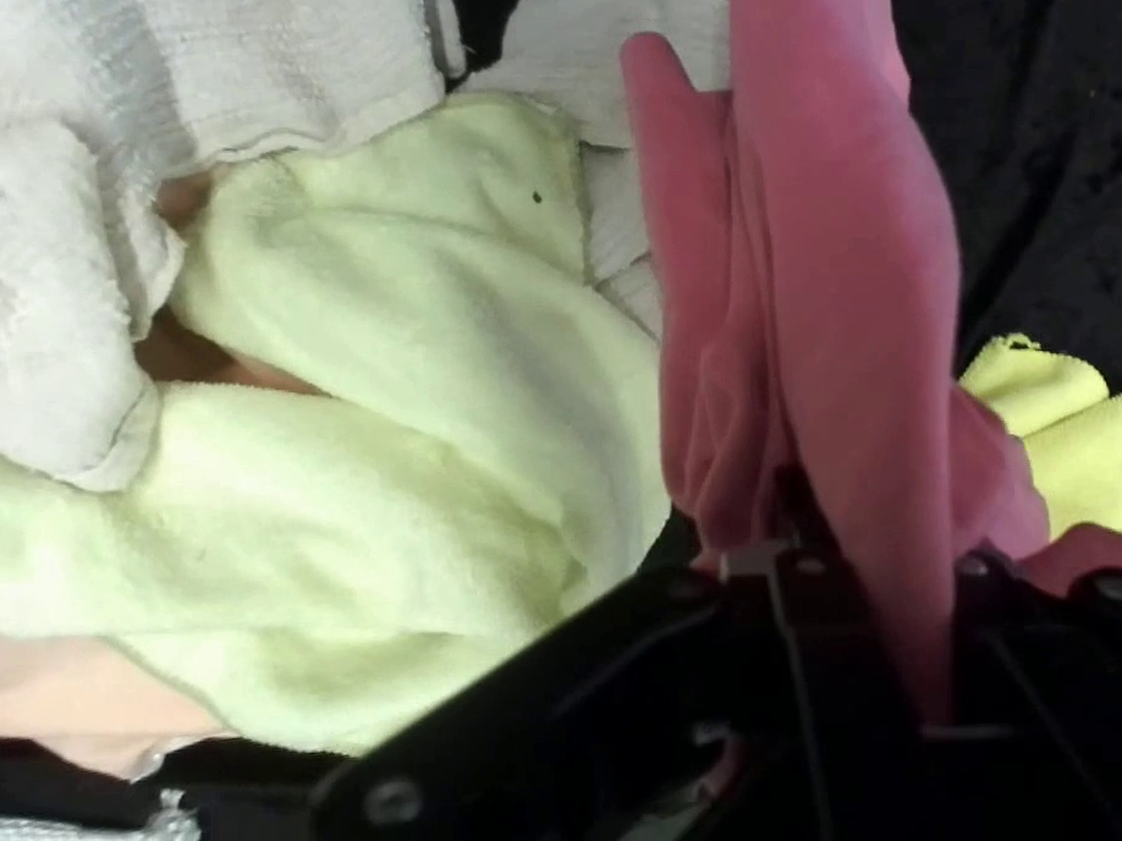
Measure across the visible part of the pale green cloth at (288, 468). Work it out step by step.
True size ~ 19.7 cm
Edge pixels: (40, 636), (585, 268)
Size in the image = sqrt((585 - 40)**2 + (636 - 268)**2) = 658 px
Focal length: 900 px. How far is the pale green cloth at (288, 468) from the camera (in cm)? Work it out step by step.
Distance from the camera = focal length * true size / size in the image = 900 * 19.7 / 658 = 26.9 cm
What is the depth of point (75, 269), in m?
0.232
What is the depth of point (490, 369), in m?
0.282
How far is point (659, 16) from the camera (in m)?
0.317
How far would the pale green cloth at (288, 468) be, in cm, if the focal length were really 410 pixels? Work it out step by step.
Distance from the camera = focal length * true size / size in the image = 410 * 19.7 / 658 = 12.3 cm
